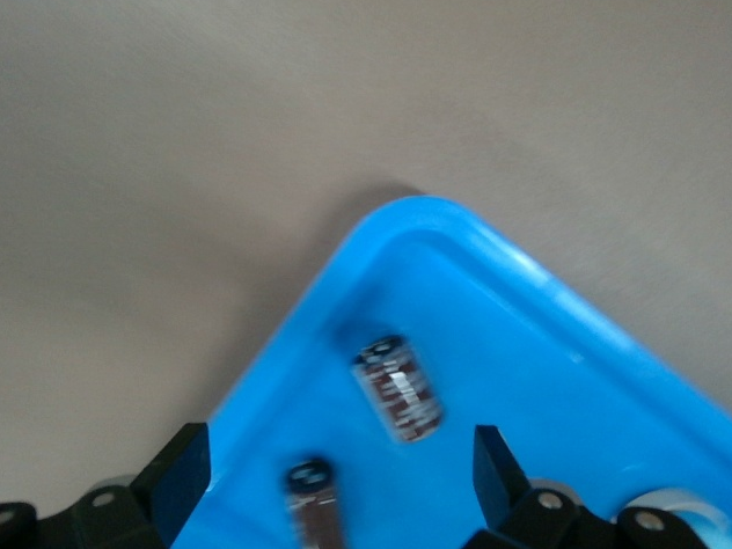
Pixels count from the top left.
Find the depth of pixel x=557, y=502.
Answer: 10.2 centimeters
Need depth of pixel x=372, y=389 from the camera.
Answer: 21.0 centimeters
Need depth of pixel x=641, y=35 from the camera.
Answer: 19.8 centimeters
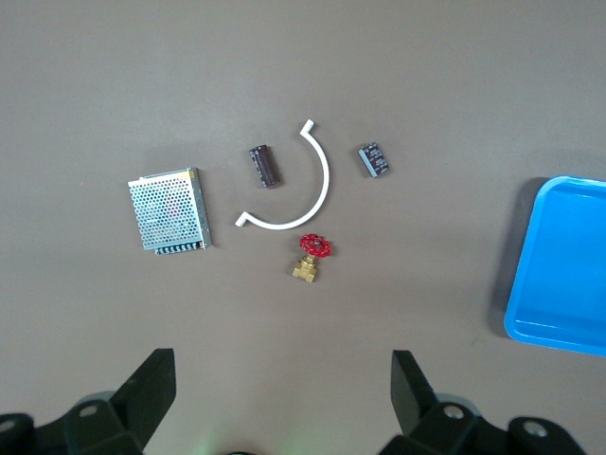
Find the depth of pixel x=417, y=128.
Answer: 56.1 centimeters
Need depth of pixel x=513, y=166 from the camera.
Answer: 56.3 centimeters
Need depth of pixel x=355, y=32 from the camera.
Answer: 54.3 centimeters
